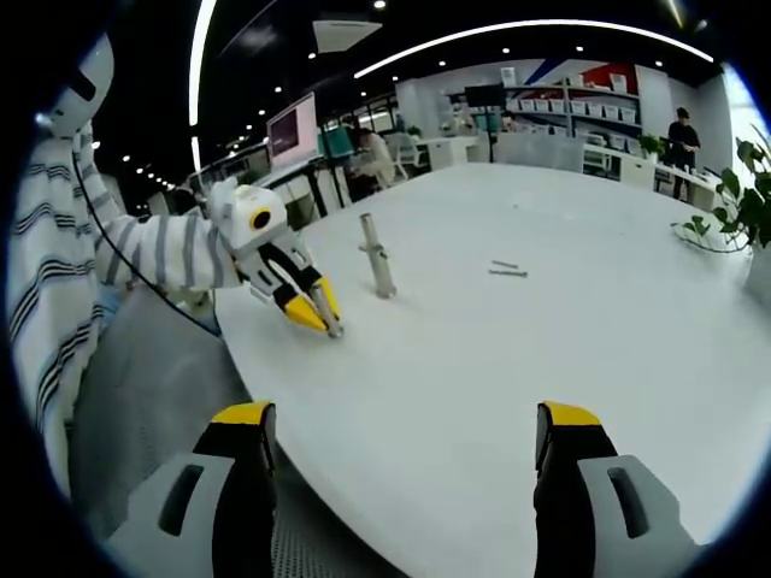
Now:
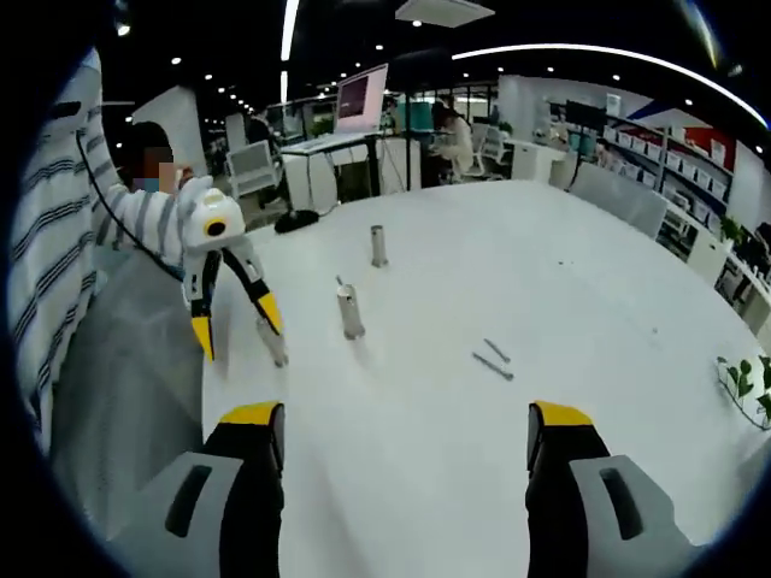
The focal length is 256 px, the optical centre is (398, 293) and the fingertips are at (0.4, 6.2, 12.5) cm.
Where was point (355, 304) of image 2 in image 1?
[386, 261]
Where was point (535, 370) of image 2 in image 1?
[539, 266]
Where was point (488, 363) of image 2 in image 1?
[503, 272]
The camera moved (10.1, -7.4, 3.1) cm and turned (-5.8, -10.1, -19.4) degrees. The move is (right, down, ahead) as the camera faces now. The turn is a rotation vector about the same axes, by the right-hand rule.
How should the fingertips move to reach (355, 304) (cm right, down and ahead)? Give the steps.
Match in image 1: (386, 261)
Lens distortion: small
Without the rotation = (386, 261) rotated by (5.8, 10.1, 19.4) degrees = (447, 240)
Shift in x = 447 - 355 = 92 px
Pixels from centre = 447 - 398 = 49 px
Depth = (focal length * move right - pixels from centre * move ahead) / shift = (256 * 10.1 - 49 * 3.1) / 92 = (2585.6 - 151.9) / 92 = 2433.7 / 92 = 26.5 cm
Right of the camera = (x - centre x) * depth / focal length = (355 - 398) * 26.5 / 256 = -4.5 cm
Down from the camera = (y - centre y) * depth / focal length = (304 - 293) * 26.5 / 256 = 1.1 cm
Offset = (right, down, depth) - fingertips = (-4.5, 1.1, 26.5) - (0.4, 6.2, 12.5) = (-4.9, -5.1, 14.0) cm
If I closed now, would that point be between the fingertips? no
